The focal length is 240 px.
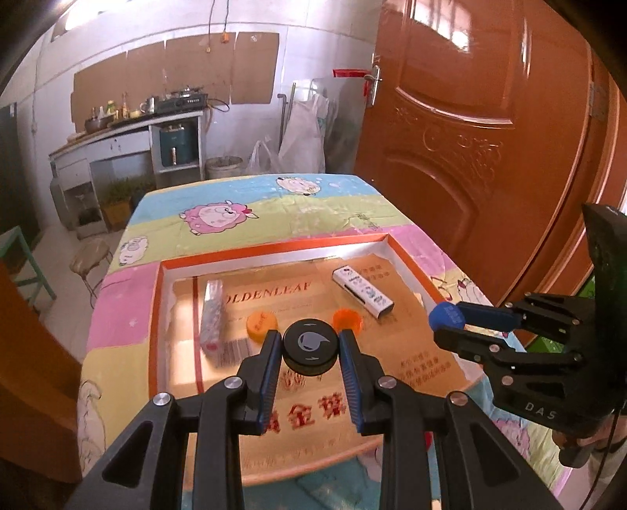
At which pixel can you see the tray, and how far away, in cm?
(155, 314), 18.9 cm

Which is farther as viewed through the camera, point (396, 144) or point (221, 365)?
point (396, 144)

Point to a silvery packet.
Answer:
[212,314]

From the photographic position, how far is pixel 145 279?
250mm

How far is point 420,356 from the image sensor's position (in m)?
0.219

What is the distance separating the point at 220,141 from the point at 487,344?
6.560ft

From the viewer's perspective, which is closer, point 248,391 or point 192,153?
point 248,391

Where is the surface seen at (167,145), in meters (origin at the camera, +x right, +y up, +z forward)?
(-0.936, 0.839, 1.197)

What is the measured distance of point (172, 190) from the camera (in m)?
0.442

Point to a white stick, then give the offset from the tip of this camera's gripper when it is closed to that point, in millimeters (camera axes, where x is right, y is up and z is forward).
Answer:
[363, 292], offset (56, 15, 124)

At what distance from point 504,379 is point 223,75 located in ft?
6.892

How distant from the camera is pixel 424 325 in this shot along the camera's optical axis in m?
0.247

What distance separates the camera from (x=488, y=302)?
0.975ft

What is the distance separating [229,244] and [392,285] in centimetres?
22.5

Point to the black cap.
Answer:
[310,346]

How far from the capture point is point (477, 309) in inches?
6.00

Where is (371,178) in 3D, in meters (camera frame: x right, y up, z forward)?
(0.249, 0.396, 0.923)

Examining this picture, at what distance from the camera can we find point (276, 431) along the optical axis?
6.15 inches

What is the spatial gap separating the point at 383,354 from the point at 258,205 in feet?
1.050

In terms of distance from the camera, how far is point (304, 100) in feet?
5.316

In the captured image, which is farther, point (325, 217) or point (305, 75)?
point (305, 75)
